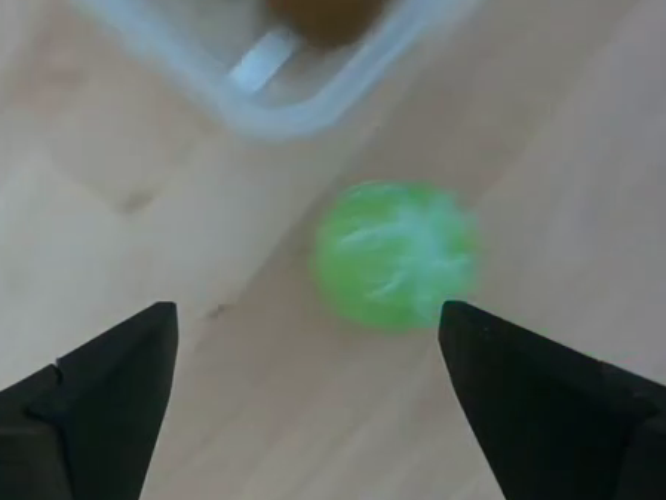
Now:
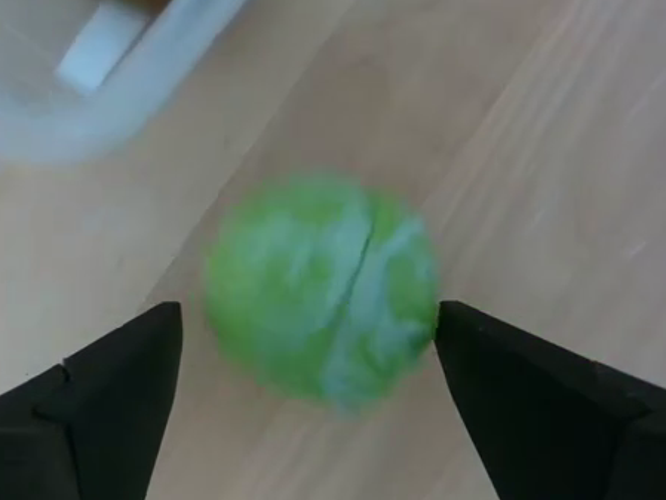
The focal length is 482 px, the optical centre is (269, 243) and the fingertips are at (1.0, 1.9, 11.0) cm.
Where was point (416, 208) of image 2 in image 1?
[475, 197]
